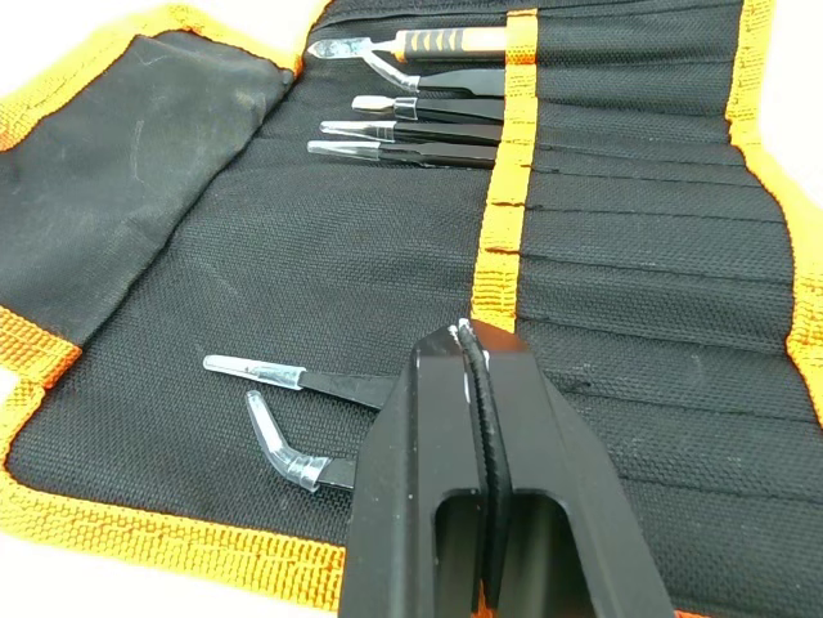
Taking its longest dimension, the orange-banded handle measures about 0.036m.
To grasp the orange-banded handle, the gripper must open about 0.011m.
The orange-banded handle lies at roughly 0.174m from the camera.
